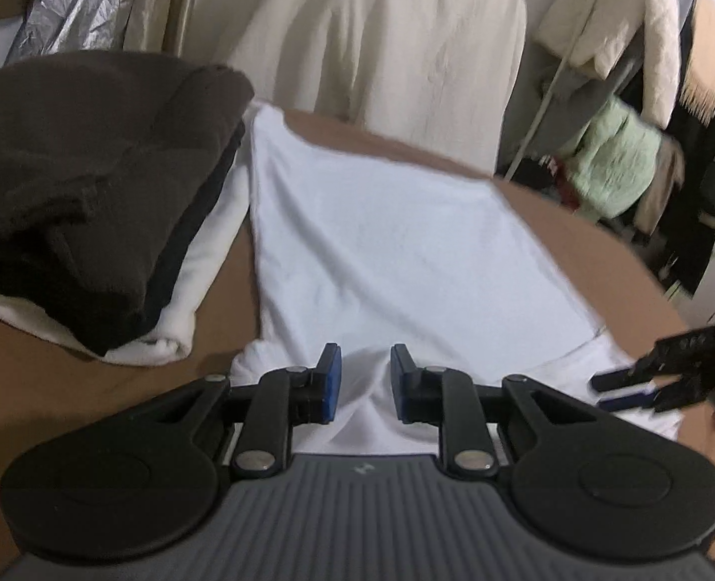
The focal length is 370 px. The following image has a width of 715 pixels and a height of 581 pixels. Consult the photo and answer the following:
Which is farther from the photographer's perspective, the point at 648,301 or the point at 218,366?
the point at 648,301

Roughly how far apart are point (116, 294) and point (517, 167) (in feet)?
4.29

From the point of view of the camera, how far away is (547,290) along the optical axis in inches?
19.72

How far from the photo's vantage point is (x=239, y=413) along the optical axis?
0.09 metres

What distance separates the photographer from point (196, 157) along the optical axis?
0.964 ft

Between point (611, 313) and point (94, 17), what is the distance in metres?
1.41

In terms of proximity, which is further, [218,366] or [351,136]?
[351,136]

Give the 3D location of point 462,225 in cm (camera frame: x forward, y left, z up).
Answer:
(55.6, -16.3, 10.1)

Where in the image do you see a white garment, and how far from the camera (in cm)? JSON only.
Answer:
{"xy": [383, 237], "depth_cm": 45.5}

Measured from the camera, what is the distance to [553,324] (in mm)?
444

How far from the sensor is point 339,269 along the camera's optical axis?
0.38 m

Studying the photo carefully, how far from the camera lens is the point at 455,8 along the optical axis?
2.541ft

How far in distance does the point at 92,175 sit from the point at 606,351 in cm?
61.0

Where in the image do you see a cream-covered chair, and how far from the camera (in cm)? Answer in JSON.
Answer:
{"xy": [393, 42], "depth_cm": 78.0}

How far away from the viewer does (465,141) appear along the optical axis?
981 mm

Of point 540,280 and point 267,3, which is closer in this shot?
point 540,280

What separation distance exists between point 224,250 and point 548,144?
117.3 centimetres

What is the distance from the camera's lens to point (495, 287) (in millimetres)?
459

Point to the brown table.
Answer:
[33, 382]

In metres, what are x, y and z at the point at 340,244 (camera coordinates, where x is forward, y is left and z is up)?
(0.403, 0.018, 0.050)
